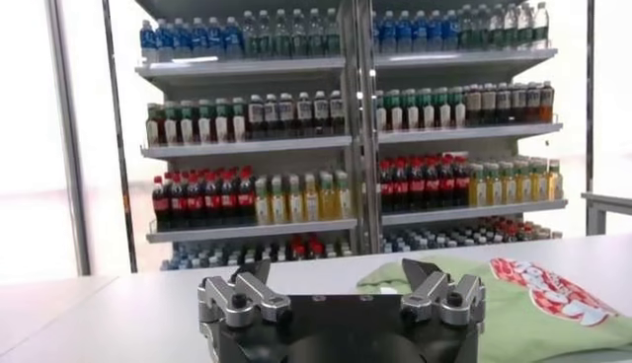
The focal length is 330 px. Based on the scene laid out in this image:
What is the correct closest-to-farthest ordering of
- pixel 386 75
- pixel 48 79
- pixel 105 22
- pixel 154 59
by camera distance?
pixel 105 22
pixel 154 59
pixel 386 75
pixel 48 79

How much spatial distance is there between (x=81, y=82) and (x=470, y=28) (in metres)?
2.12

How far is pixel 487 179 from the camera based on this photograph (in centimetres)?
146.4

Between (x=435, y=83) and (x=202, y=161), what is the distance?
1276 mm

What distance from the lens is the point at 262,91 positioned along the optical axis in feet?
5.34

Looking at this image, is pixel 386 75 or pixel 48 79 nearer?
pixel 386 75

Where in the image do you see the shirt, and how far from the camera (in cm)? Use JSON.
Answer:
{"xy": [513, 300], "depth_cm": 40.8}

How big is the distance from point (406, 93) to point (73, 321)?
1.38m

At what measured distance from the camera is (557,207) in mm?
1472

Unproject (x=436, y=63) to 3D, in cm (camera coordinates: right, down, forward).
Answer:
(54.3, -55.3, 145.6)

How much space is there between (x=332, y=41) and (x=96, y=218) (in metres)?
1.73

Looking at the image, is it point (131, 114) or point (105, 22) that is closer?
point (105, 22)

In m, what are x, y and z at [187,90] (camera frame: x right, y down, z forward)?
(-0.648, -0.484, 1.629)

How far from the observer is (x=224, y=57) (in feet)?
4.60

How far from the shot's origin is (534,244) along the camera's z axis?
0.72m

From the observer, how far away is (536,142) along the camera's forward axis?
5.912 feet

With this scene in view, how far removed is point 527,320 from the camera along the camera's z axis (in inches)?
14.56

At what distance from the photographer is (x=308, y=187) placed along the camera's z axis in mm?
1404
